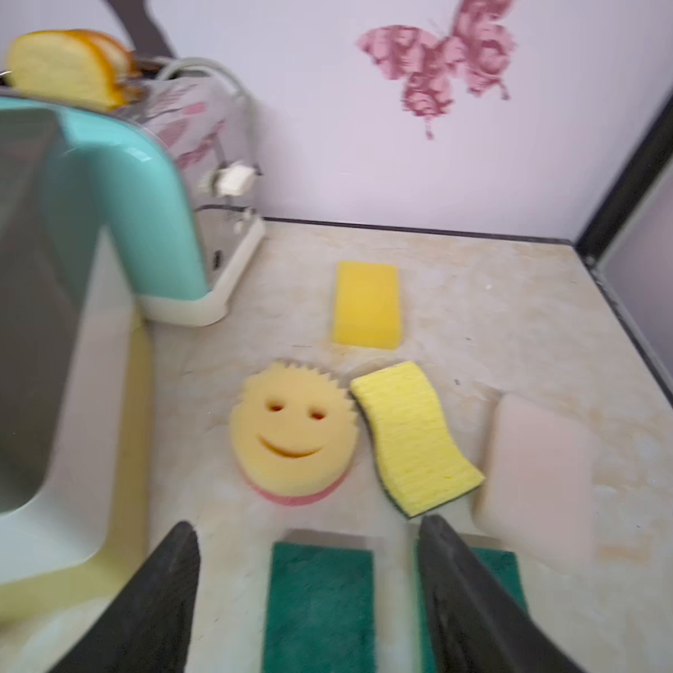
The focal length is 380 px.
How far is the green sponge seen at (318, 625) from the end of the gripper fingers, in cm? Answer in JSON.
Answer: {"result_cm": 17.8}
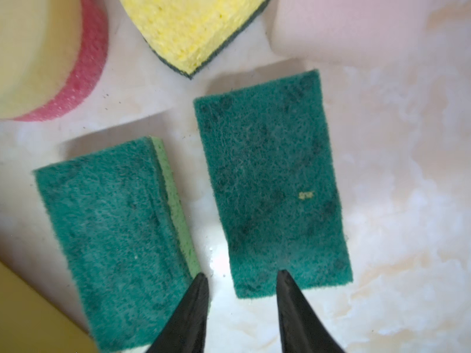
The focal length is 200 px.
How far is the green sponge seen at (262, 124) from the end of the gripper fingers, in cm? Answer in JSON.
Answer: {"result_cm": 7.4}
